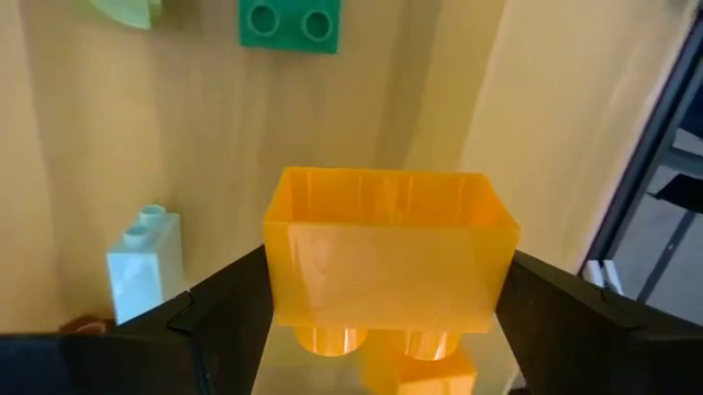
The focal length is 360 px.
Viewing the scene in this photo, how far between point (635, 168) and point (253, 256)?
207 mm

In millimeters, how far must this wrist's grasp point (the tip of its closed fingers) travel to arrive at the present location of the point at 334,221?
22

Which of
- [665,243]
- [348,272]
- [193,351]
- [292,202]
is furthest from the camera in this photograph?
[665,243]

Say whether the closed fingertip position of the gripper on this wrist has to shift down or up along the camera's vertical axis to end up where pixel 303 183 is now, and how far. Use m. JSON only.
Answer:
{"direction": "up", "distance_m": 0.024}

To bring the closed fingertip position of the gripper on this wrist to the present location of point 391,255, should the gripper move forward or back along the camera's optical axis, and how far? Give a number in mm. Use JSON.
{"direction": "back", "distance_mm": 21}

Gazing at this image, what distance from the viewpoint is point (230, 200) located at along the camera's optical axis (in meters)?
0.147

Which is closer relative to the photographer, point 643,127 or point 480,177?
point 480,177

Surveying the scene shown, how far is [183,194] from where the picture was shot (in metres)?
0.142

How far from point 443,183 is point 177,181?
101mm

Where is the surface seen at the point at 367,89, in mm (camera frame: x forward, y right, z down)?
(142, 5, -45)

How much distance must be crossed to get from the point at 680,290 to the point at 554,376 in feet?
6.893

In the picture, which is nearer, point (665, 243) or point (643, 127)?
point (643, 127)

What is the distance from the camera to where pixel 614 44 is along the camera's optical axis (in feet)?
0.516

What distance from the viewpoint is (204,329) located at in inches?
2.43

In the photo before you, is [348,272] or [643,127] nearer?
[348,272]

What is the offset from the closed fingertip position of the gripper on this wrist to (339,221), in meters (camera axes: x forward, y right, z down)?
(0.006, -0.015, -0.012)

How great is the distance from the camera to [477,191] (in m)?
0.109

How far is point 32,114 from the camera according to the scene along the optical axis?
119mm

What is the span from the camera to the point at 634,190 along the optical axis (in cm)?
19.7

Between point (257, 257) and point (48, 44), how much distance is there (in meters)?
0.100

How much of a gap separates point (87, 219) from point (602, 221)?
256mm

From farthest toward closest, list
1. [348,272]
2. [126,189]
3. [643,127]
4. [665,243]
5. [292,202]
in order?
[665,243]
[643,127]
[126,189]
[292,202]
[348,272]

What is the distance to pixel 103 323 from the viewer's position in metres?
0.153

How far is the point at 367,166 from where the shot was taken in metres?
0.156

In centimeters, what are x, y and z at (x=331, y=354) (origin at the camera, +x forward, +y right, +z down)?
(10.6, -0.7, 4.6)

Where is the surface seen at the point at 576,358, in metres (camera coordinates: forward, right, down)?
(0.069, 0.044, 0.031)

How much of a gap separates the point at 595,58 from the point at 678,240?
174.9 cm
